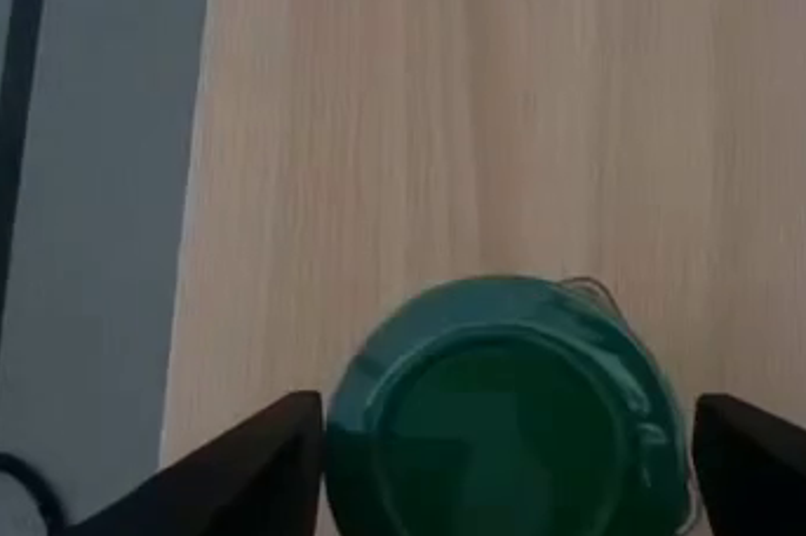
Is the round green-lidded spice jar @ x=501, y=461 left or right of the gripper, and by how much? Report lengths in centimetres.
0.3 centimetres left.
